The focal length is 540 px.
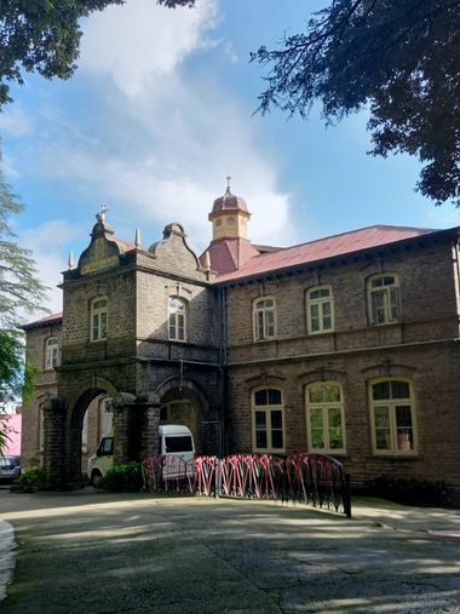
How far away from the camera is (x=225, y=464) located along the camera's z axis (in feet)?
48.9

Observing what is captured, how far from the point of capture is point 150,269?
63.4 ft

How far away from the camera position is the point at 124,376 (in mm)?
18494

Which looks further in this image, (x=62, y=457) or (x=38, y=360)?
(x=38, y=360)

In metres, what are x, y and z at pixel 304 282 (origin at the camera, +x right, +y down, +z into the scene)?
(2.63, -0.85, 19.37)

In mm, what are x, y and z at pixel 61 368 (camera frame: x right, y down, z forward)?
(-6571, 2407, 20784)

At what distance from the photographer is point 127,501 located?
13.7 meters

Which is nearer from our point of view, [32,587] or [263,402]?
[32,587]

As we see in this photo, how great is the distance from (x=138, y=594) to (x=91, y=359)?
15.6 metres

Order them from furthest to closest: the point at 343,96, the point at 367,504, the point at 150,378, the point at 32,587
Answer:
the point at 150,378 > the point at 367,504 > the point at 343,96 > the point at 32,587

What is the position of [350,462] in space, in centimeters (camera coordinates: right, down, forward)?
(381, 492, 1724)

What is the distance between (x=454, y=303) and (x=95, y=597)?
13803 mm

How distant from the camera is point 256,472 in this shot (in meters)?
14.7

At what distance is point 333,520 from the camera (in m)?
9.90

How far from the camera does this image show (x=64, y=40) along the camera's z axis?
9.66m

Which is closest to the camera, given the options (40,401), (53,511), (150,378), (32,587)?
(32,587)

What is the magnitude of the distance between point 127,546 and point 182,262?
47.8ft

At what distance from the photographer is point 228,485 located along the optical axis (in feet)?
48.9

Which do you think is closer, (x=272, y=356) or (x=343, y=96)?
(x=343, y=96)

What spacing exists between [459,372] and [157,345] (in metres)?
9.72

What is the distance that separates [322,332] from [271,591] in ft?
46.1

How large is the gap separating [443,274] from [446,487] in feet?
20.0

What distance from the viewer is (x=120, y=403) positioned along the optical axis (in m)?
17.5
